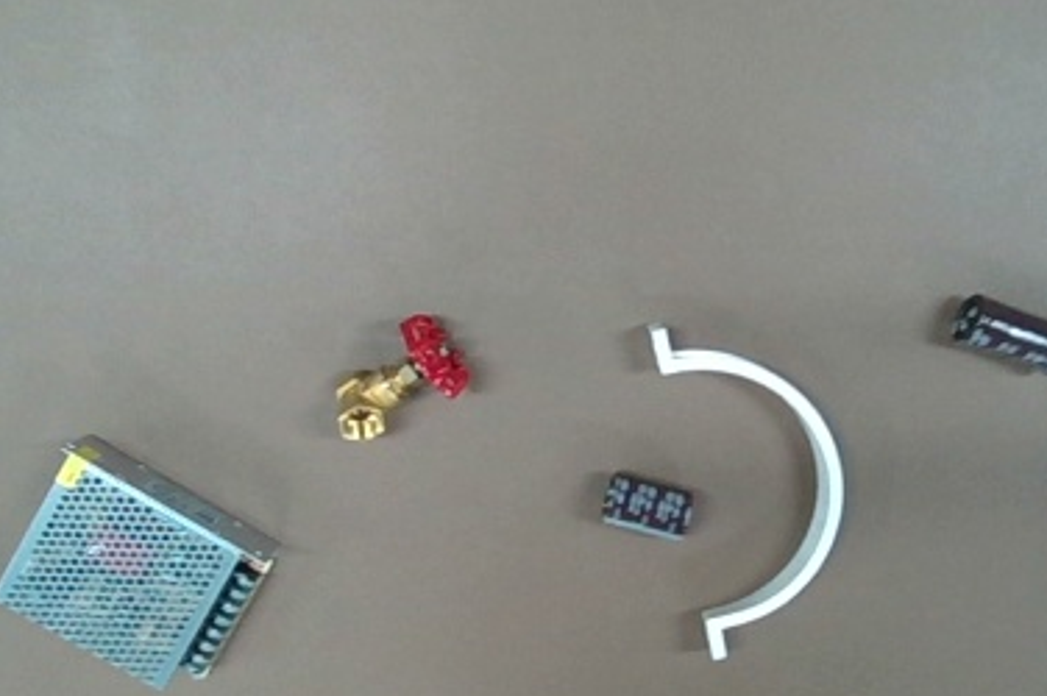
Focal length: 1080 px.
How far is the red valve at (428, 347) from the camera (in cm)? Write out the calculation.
True span ≈ 5.1 cm
Edges: (408, 318), (461, 393)
Apparent span = sqrt((461 - 408)^2 + (393 - 318)^2) = 92 px
Distance = focal length * true span / apparent span = 1080 * 5.1 / 92 = 59.9 cm
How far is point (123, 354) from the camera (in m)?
0.623
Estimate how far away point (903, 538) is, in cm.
64.6
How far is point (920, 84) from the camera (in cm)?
60.7
